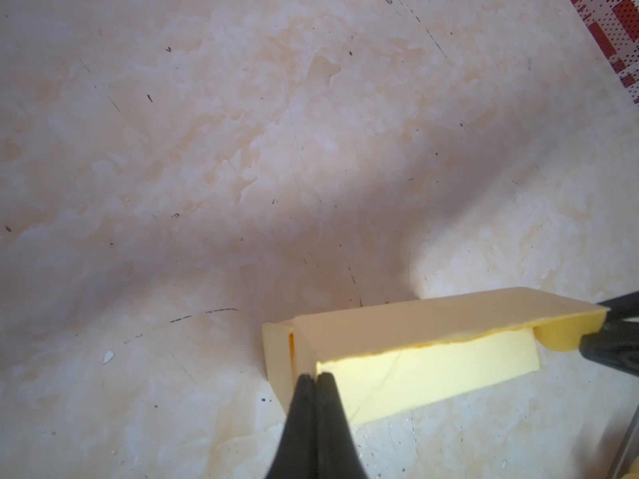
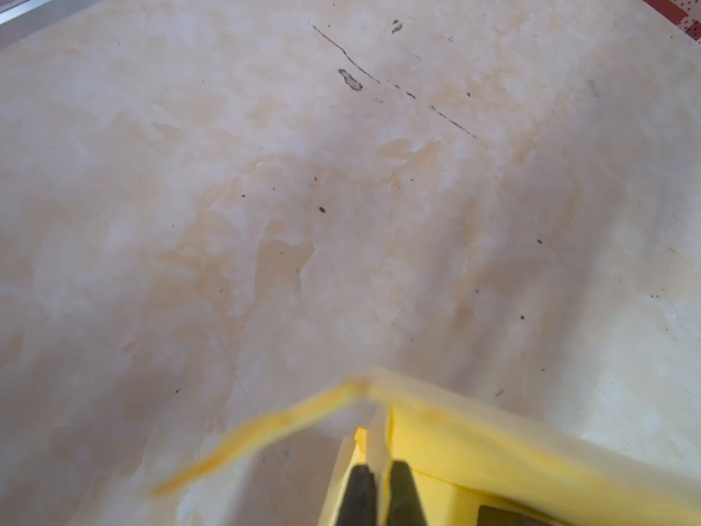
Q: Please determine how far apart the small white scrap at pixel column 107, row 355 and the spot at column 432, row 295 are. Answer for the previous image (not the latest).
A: About 10.6 inches.
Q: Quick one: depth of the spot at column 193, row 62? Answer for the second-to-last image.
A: It's 9.3 inches away.
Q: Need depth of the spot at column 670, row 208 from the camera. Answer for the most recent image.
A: Depth: 12.2 inches.
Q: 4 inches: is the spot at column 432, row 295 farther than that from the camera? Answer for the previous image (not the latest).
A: Yep.
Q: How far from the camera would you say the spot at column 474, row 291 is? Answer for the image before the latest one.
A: About 11.3 inches from the camera.
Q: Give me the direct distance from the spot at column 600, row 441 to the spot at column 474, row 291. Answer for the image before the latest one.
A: Around 8.5 inches, point to point.
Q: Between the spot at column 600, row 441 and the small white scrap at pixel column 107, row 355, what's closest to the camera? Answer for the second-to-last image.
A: Going with the small white scrap at pixel column 107, row 355.
